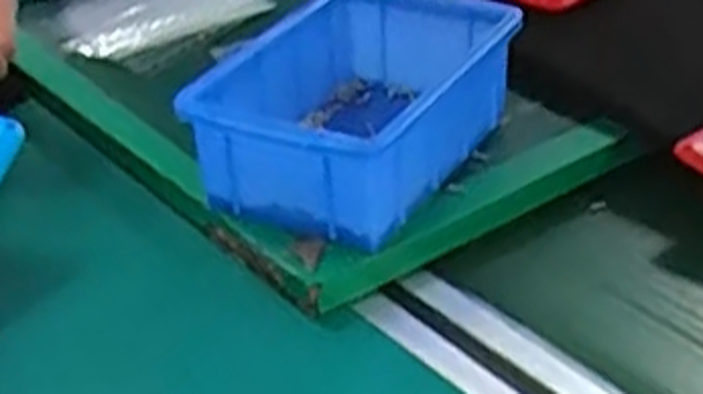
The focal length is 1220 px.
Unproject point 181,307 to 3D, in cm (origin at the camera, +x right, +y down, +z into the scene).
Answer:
(-7.4, 4.9, 53.5)

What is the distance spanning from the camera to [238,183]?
1.678 ft

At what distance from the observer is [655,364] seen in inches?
18.38

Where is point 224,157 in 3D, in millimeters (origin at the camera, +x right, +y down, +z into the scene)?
(-53, -16, 508)

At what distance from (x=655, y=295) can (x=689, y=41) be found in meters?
0.195

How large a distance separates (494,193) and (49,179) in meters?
0.231

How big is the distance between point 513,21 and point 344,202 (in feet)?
0.433

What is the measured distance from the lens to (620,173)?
559mm

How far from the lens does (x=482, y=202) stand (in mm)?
523

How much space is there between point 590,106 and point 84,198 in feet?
0.820

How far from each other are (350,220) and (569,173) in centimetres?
11.7

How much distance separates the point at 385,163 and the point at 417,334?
0.069 m

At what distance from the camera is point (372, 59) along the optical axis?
1.963 ft

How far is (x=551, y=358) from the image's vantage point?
18.54 inches

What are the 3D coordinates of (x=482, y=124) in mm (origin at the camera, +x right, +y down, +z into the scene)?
(59, -33, 553)

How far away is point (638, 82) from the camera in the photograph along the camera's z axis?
618 mm

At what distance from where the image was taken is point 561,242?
529mm

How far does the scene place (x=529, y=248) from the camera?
0.527 metres

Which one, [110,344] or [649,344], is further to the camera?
[110,344]
